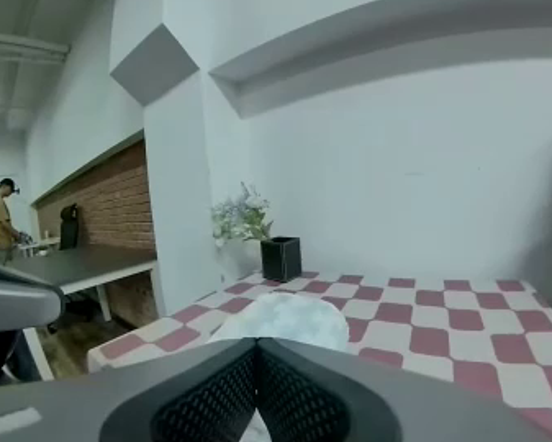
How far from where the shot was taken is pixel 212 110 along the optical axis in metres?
0.798

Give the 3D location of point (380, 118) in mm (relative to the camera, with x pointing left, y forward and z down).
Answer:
(-308, 664, -296)

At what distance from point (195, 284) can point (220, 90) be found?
2.423 feet

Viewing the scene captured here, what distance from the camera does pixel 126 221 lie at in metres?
1.586

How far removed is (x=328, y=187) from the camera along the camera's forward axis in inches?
30.71

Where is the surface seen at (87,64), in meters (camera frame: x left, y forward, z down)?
(1.536, 1.497, -1.305)

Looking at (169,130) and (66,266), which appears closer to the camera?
(169,130)

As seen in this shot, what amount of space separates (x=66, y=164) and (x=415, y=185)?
2792 mm

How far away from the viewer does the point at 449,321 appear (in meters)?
0.400

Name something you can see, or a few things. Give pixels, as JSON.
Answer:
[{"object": "towel", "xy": [287, 318]}]

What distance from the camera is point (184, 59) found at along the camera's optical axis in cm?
73.1

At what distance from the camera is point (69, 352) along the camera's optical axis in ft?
4.655

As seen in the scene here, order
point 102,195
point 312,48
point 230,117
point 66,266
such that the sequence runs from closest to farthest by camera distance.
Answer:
point 312,48, point 230,117, point 66,266, point 102,195

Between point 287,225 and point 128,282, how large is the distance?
149.4cm

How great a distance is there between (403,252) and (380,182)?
0.215m

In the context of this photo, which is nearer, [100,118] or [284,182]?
[284,182]

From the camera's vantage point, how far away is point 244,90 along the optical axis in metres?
0.892

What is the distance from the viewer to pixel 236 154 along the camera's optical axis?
35.31 inches
